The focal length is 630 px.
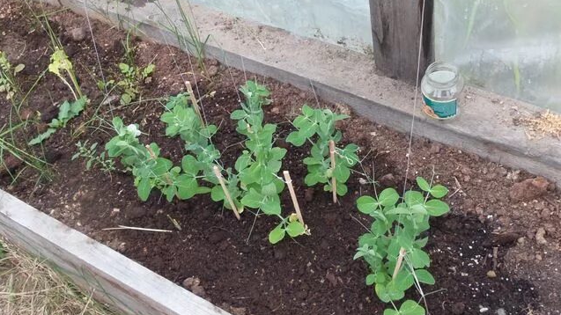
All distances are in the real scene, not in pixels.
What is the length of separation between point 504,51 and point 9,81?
175cm

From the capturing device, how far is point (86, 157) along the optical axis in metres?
2.09

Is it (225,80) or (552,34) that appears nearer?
(552,34)

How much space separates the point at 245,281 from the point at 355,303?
30 cm

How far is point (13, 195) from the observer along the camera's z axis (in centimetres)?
200

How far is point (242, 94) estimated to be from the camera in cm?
212

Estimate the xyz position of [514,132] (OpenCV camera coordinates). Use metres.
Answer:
(0.63, -0.07, 1.73)

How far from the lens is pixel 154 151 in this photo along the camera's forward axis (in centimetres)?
183

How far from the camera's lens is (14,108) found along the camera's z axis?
230 cm

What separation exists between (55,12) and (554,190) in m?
1.97

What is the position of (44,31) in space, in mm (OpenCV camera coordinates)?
(-950, -508, 2512)

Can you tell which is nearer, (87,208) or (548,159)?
(548,159)

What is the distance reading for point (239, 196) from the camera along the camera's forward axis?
184 centimetres

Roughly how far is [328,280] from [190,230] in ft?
1.43

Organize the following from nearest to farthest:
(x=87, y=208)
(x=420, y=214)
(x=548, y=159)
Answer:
1. (x=420, y=214)
2. (x=548, y=159)
3. (x=87, y=208)

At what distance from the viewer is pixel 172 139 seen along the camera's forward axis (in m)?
2.05

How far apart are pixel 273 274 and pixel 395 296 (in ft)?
1.15

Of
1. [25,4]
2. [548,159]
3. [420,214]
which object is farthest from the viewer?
[25,4]

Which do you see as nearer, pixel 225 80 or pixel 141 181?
pixel 141 181

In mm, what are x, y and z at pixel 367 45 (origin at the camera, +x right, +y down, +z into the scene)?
(274, -353, 1980)

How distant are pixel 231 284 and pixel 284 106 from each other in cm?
62

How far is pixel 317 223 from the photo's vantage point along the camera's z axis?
178 cm

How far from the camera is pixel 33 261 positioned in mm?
2071
